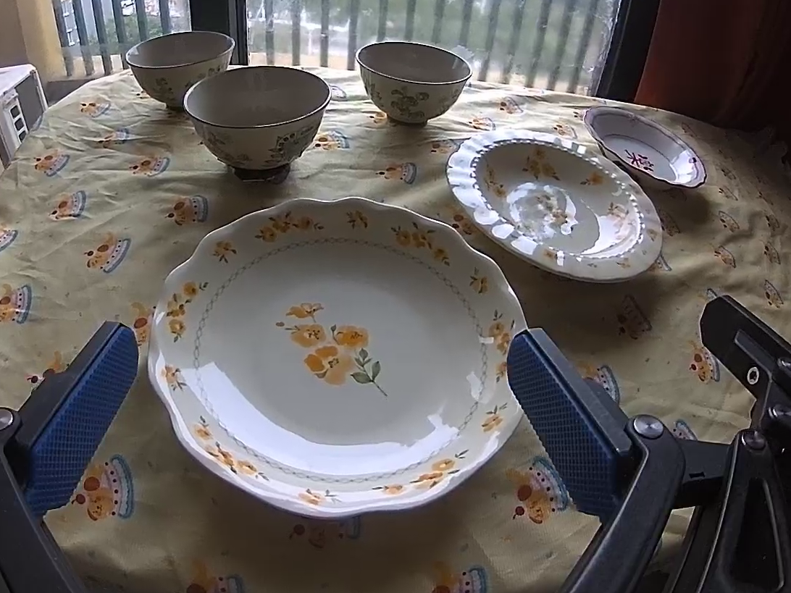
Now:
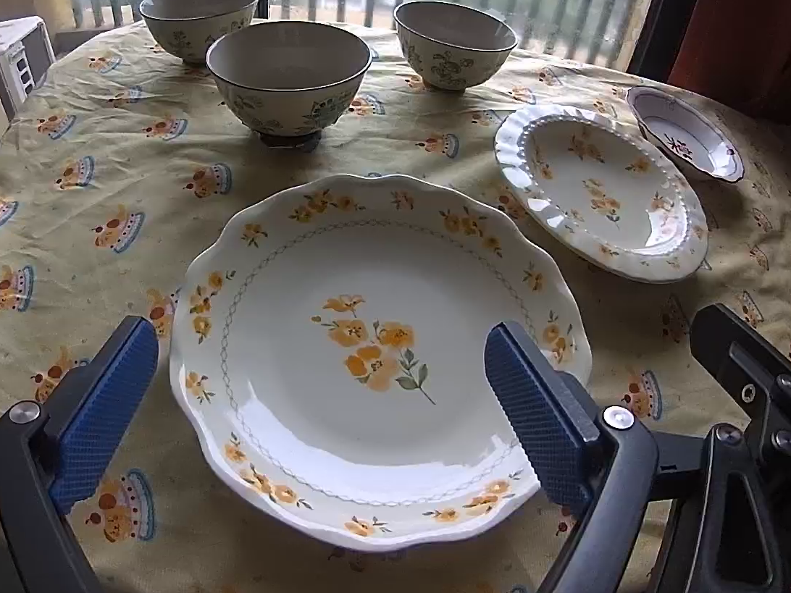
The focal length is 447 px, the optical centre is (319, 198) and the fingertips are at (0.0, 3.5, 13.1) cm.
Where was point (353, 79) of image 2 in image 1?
[312, 115]
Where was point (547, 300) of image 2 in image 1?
[492, 300]
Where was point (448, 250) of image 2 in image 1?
[400, 262]
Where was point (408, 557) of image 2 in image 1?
[363, 532]
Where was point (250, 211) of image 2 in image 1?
[220, 231]
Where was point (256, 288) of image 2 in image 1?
[226, 297]
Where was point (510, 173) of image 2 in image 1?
[460, 192]
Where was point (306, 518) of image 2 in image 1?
[265, 487]
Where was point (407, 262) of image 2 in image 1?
[363, 274]
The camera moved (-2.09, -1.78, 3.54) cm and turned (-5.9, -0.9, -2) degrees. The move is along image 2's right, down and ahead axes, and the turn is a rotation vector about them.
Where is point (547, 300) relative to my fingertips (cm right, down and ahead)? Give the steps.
Match in image 1: (492, 300)
Lens distortion: too large to triangulate
Depth by eye ~ 23.0 cm
Right of the camera ~ 13.2 cm
Down from the camera ~ 5.9 cm
Offset = (right, down, depth) - fingertips = (13.2, 5.9, 23.0) - (0.0, 3.5, 13.1) = (13.2, 2.4, 9.9) cm
Is that point where the fingertips would close? no
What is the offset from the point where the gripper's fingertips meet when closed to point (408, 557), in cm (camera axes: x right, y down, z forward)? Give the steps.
Match in image 1: (363, 532)
Lens distortion: too large to triangulate
Depth by eye ~ 15.3 cm
Right of the camera ~ 4.1 cm
Down from the camera ~ 16.5 cm
Offset = (right, down, depth) - fingertips = (4.1, 16.5, 15.3) - (0.0, 3.5, 13.1) = (4.1, 13.0, 2.2) cm
Is that point where the fingertips would close? no
